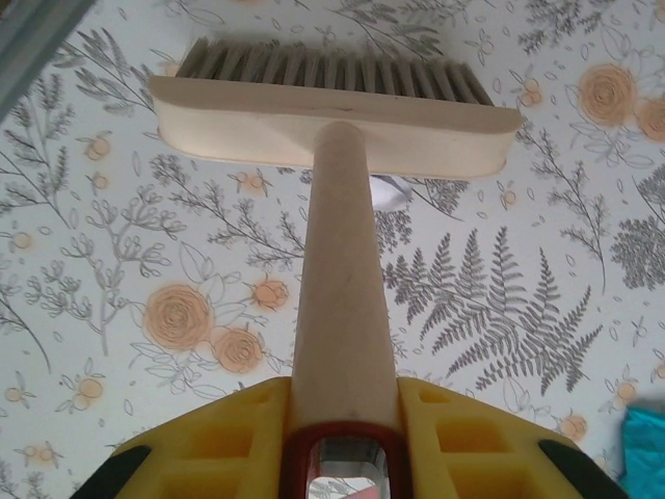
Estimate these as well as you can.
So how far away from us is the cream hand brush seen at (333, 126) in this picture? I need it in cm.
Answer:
15.0
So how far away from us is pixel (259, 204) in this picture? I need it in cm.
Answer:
24.2
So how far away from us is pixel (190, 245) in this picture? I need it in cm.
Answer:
23.9
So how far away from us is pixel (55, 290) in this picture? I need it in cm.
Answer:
23.3
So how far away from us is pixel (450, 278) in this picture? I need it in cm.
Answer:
25.6
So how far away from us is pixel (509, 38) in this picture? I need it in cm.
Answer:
25.2
